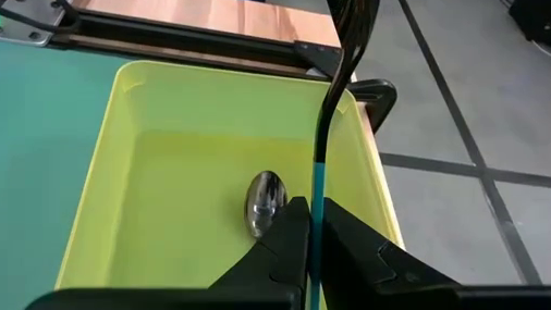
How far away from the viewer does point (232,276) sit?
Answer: It's 61 millimeters away.
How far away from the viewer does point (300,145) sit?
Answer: It's 334 millimeters away.
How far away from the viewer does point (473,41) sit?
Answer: It's 2421 millimeters away.
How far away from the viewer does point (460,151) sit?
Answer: It's 1665 millimeters away.
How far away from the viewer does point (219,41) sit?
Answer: It's 383 millimeters away.
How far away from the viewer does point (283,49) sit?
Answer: It's 402 millimeters away.
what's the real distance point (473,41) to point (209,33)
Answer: Somewhere around 2585 millimeters.
